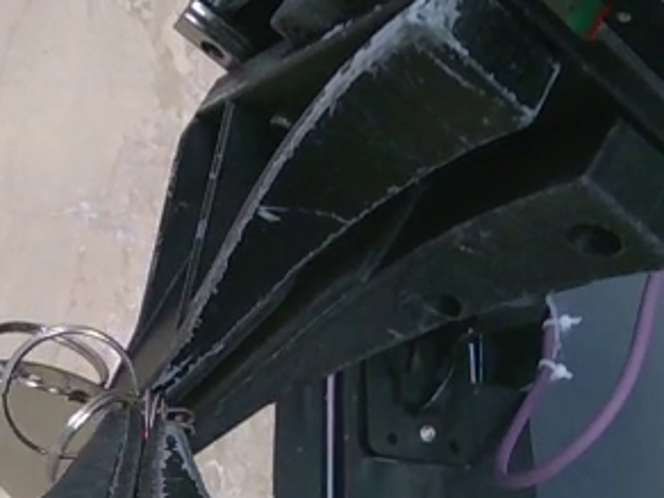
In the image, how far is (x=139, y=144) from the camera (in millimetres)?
526

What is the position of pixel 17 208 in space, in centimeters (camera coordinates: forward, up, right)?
(47.4, 2.3, -17.5)

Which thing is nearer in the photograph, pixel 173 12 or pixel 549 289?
pixel 549 289

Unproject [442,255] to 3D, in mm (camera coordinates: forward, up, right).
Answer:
(149, -1, 17)

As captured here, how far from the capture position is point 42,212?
48.0 centimetres

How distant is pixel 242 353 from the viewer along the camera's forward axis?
0.17 m

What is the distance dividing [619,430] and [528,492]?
0.285 feet

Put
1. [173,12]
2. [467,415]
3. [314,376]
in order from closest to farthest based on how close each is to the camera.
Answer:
[314,376] → [467,415] → [173,12]

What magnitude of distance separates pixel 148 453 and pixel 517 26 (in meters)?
0.08

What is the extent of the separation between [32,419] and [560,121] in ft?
0.35

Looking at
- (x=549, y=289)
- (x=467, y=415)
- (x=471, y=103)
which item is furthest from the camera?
(x=467, y=415)

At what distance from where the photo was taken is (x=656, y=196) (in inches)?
5.22

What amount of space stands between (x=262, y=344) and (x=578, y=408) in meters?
0.45

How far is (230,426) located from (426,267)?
0.06 metres

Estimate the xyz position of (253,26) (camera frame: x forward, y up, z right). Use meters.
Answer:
(0.189, 0.047, -0.017)

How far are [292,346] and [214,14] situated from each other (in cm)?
7.4

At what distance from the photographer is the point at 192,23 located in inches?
7.46

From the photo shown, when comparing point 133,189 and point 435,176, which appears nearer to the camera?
point 435,176

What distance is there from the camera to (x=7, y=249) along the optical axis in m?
0.46

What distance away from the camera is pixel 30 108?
502mm

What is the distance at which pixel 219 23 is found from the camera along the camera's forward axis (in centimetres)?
18.9

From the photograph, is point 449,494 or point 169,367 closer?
point 169,367

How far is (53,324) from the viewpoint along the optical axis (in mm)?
458
